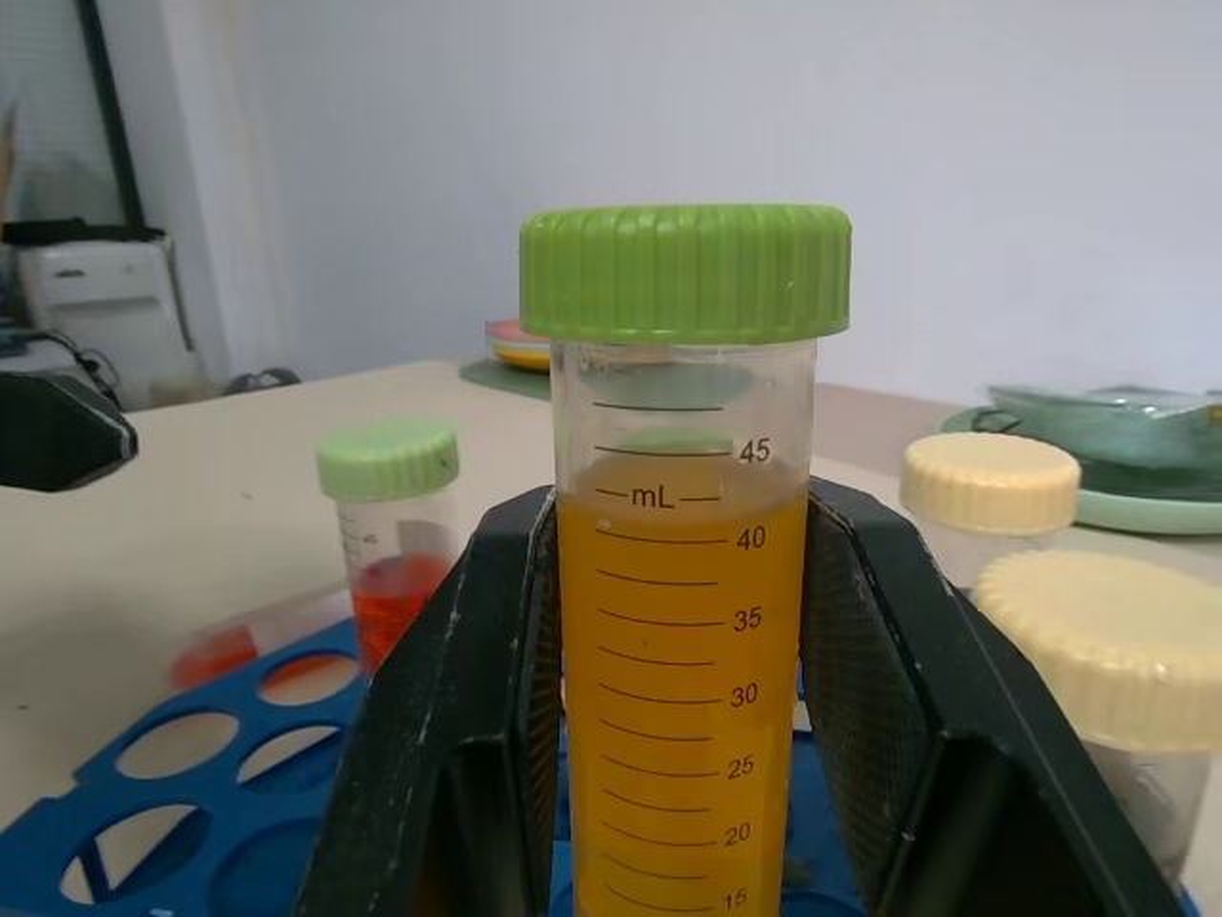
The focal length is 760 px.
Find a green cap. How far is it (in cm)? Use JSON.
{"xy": [736, 272], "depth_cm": 6.6}
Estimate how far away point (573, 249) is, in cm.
7.0
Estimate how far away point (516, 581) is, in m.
0.071
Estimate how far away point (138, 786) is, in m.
0.173
